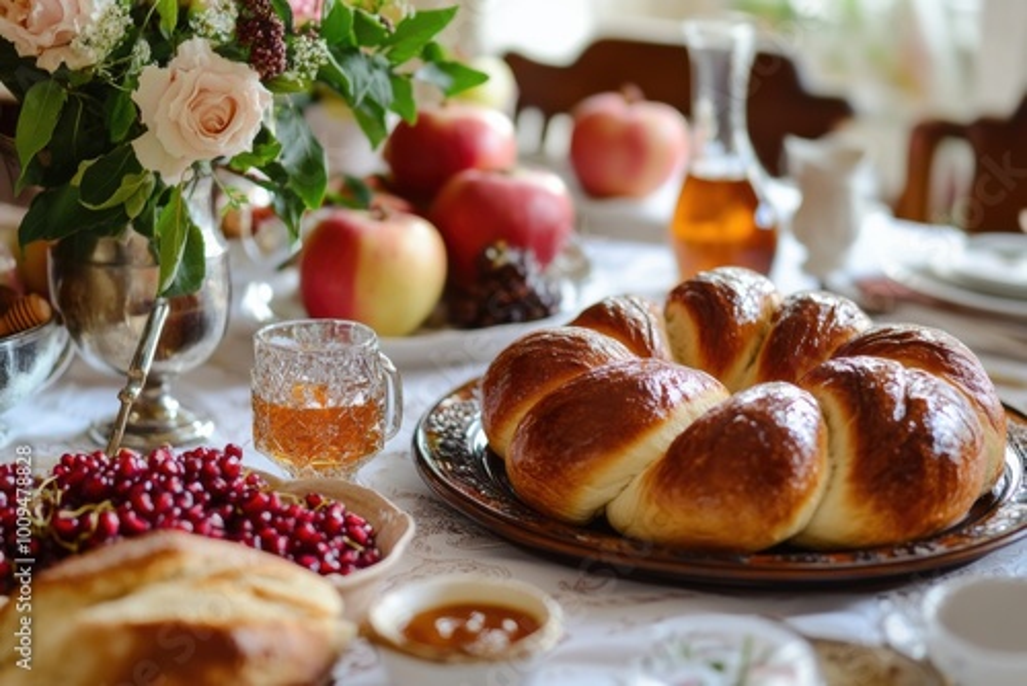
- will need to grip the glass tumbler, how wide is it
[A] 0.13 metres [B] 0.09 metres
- [B]
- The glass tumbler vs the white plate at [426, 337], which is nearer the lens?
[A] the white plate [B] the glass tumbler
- [B]
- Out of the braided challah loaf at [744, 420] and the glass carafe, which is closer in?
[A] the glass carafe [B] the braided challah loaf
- [B]
